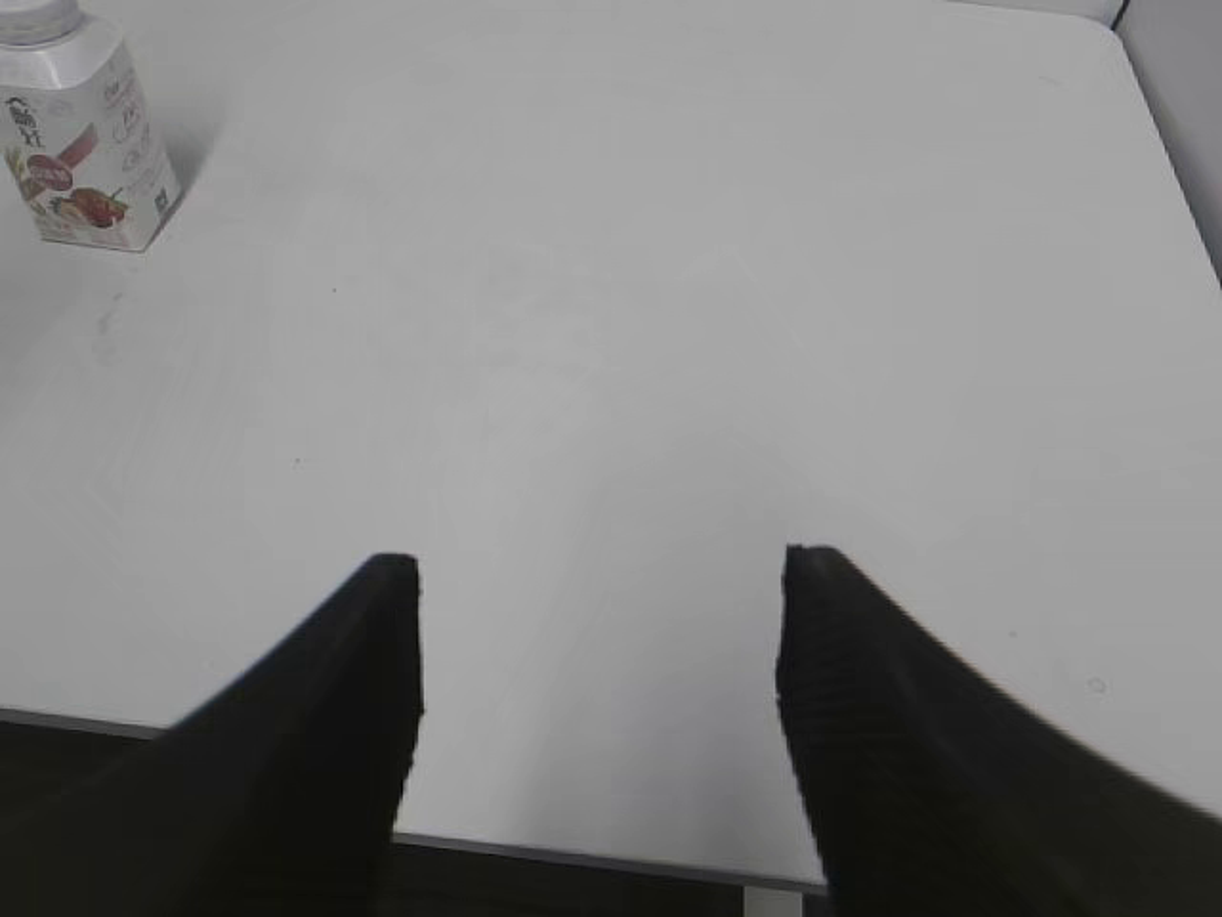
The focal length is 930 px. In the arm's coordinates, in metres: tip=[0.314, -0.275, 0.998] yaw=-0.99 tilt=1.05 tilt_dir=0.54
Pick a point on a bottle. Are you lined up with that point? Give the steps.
Bottle: pixel (88, 163)
Spot straight below the gripper: (554, 906)
Error right in the image ≈ -0.197 m
Error up in the image ≈ 0.268 m
Image right, in the arm's axes = (cos(yaw), sin(yaw)) = (cos(-0.99), sin(-0.99)) = (0.549, -0.836)
Image up, in the arm's axes = (-sin(yaw), cos(yaw)) = (0.836, 0.549)
Move = error right × image right + error up × image up = -0.197 × (0.549, -0.836) + 0.268 × (0.836, 0.549) = (0.116, 0.312) m
New position = tip + move = (0.314, -0.275) + (0.116, 0.312) = (0.430, 0.037) m
Distance to move = √(0.116² + 0.312²) = 0.333 m
Lined up (within 0.02 m)? 0.333 ≥ 0.02, so no
